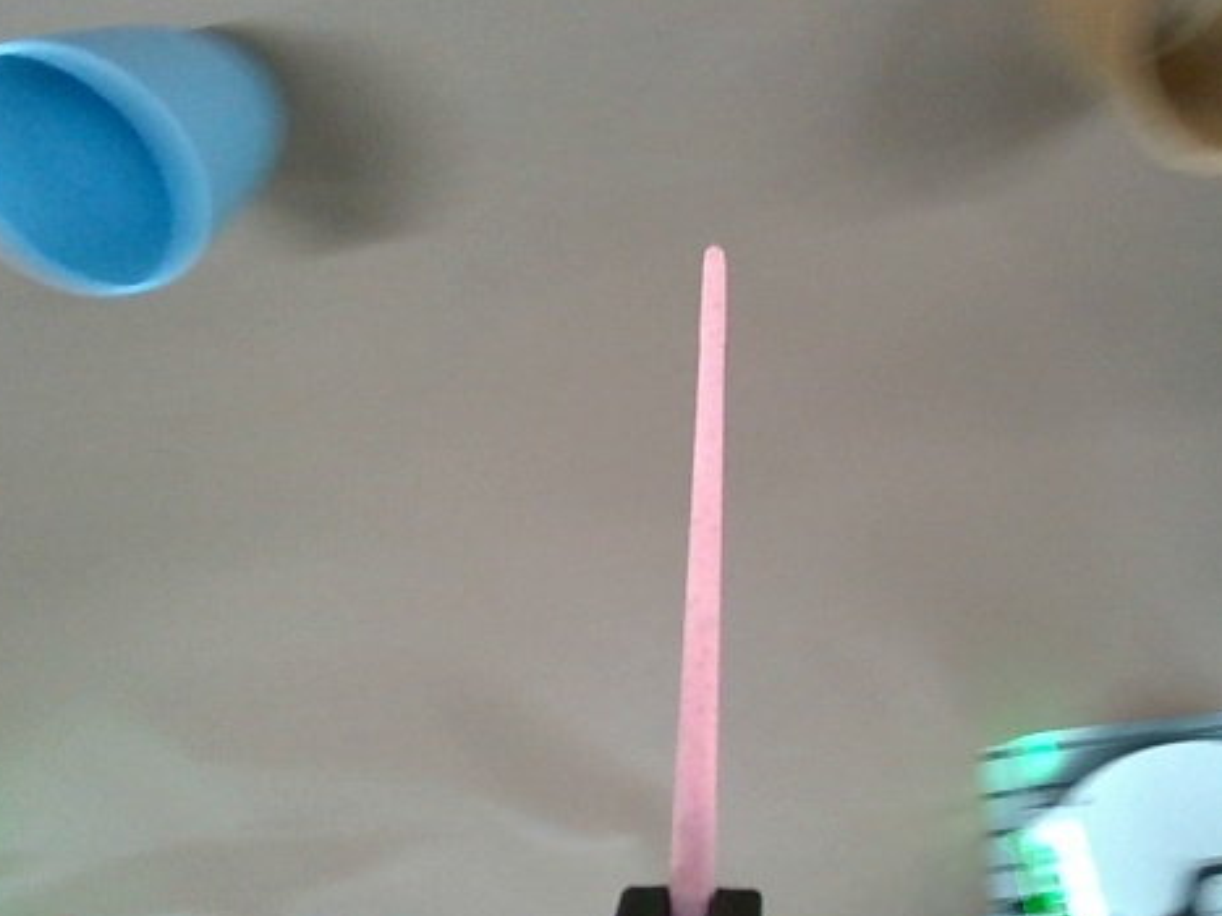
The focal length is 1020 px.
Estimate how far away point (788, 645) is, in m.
0.587
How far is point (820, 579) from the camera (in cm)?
55.8
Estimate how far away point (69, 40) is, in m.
0.318
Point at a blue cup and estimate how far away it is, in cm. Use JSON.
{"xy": [95, 153], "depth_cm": 38.0}
